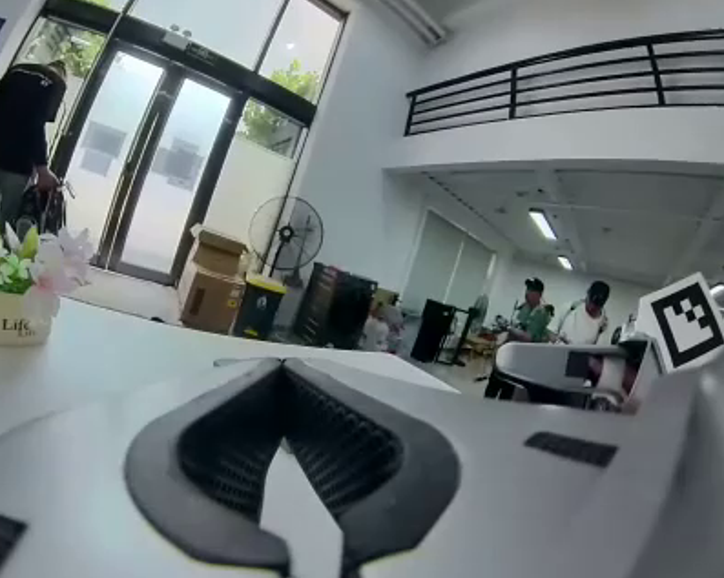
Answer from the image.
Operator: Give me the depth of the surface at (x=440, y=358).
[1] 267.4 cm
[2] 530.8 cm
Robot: 2
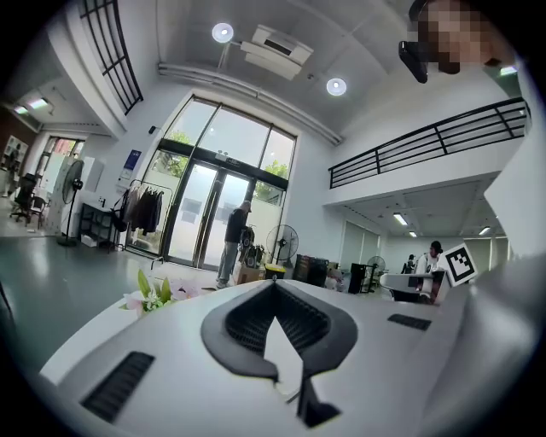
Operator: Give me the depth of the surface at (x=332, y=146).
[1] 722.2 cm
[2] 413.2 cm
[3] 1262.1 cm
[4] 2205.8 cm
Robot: 2
